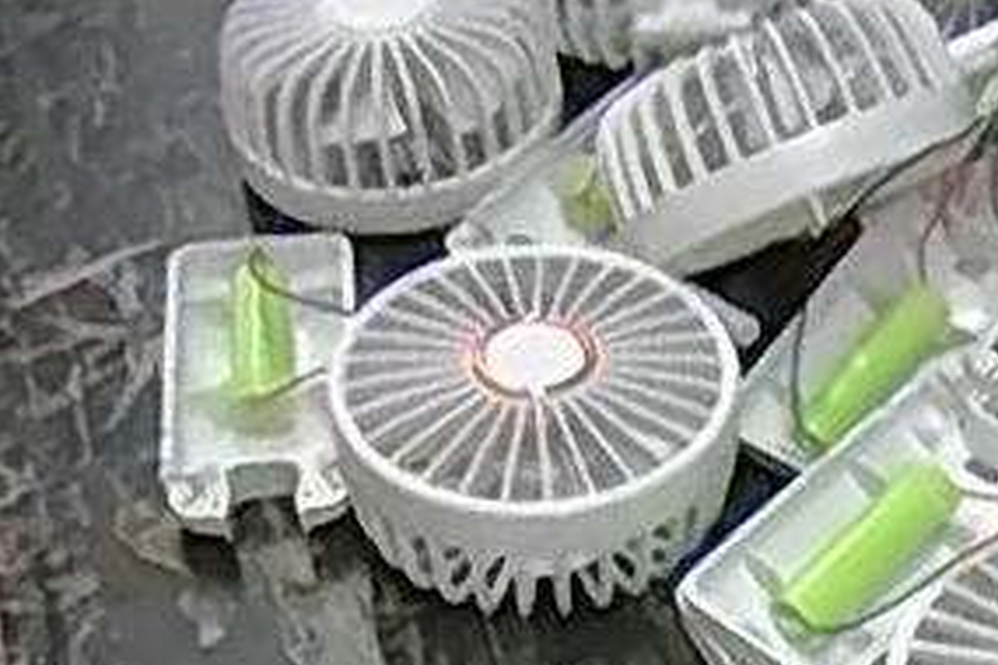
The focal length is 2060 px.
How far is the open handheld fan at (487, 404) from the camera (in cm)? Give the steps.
Opposite edges: (164, 426), (738, 434)
Physical size ≈ 12.8 cm
Size in the image = √((738 - 164)² + (434 - 426)²) = 574 px
Depth = focal length × physical size / size in the image = 2060 × 12.8 / 574 = 45.9 cm
